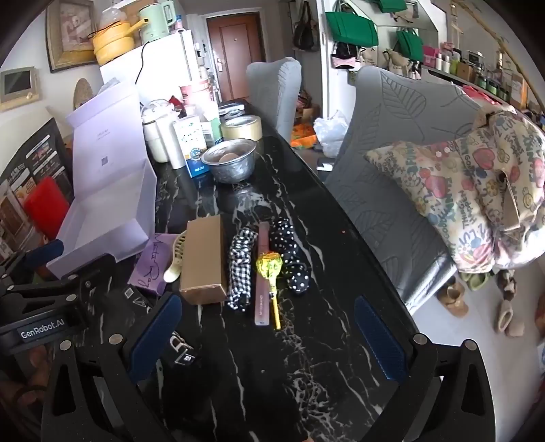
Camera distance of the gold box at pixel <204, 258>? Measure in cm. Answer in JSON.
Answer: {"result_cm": 21.1}
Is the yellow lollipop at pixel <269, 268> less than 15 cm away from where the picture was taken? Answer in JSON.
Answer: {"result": false}
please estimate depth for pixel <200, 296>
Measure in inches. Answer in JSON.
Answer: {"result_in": 7.7}
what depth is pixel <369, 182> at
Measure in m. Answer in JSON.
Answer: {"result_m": 0.414}
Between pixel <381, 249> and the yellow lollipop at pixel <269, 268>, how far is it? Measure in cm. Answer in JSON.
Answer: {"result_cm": 28.5}
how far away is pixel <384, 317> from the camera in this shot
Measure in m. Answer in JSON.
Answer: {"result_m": 0.079}
